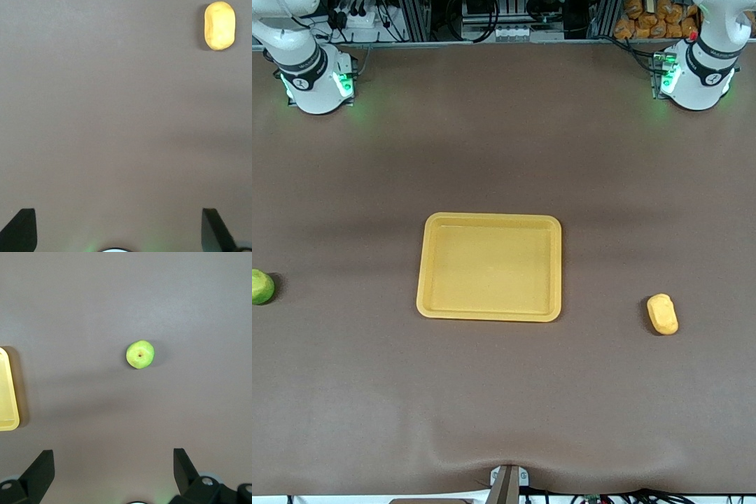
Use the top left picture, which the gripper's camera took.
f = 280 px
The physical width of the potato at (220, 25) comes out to 61 millimeters.
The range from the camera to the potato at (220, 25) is 536 millimeters.
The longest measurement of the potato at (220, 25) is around 91 millimeters.
